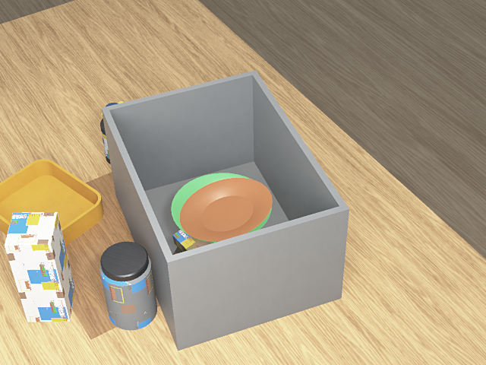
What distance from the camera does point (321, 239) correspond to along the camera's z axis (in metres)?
1.402

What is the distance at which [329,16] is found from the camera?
3820mm

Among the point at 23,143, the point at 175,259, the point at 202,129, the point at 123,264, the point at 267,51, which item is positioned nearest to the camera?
the point at 175,259

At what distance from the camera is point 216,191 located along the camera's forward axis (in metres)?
1.592

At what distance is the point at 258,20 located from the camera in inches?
149.80

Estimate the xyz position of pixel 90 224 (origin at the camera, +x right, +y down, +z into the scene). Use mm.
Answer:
(-289, 80, 1661)

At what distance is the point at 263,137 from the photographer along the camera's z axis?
1678 mm

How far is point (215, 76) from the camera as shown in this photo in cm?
201.1

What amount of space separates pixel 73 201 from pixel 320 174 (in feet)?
1.769

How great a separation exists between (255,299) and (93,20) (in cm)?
103.7

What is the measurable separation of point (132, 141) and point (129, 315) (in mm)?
352

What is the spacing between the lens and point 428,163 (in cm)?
311.3

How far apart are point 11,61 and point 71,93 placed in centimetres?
20.8

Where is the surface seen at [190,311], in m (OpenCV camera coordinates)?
(-0.083, 0.206, 1.399)

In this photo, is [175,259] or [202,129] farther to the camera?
[202,129]

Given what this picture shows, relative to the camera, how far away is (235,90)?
1.651 metres

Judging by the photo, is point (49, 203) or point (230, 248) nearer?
point (230, 248)
